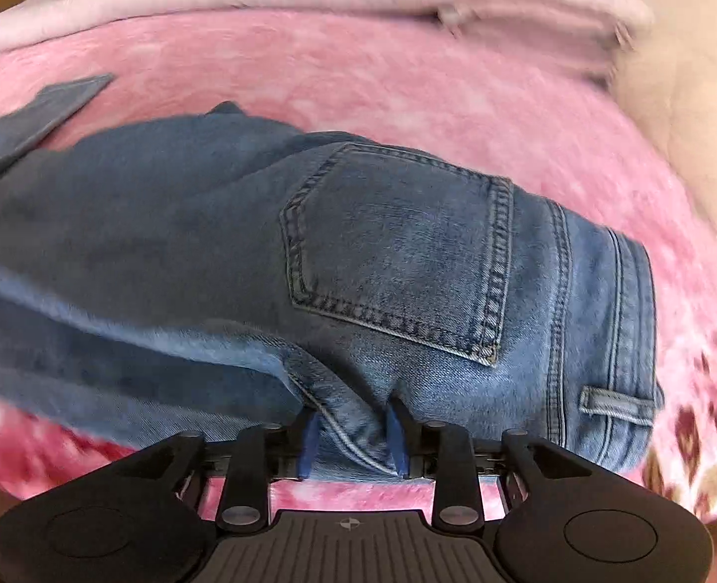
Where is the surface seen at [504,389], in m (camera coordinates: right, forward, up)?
(0.061, 0.139, -0.040)

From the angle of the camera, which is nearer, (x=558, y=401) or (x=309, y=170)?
(x=558, y=401)

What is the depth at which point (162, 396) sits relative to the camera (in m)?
0.15

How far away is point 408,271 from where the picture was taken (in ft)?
0.49

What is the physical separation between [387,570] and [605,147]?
61.8cm

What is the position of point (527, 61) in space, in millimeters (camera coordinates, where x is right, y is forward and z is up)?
(360, 599, 490)

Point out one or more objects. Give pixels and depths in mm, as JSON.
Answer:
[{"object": "jeans", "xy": [400, 254], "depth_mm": 154}, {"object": "blanket", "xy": [400, 75], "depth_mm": 441}]

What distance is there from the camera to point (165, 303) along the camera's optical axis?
15.8 centimetres

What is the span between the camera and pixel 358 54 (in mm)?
467

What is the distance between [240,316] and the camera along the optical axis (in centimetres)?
15.3

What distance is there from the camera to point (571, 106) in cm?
50.6

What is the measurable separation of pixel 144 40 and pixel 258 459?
755 millimetres

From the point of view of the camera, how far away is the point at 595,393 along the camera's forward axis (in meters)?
0.14

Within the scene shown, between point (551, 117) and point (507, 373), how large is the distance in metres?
0.49

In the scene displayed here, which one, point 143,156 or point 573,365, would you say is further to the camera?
point 143,156

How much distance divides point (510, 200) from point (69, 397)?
24.8 cm

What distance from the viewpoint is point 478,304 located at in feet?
0.49

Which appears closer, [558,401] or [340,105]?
[558,401]
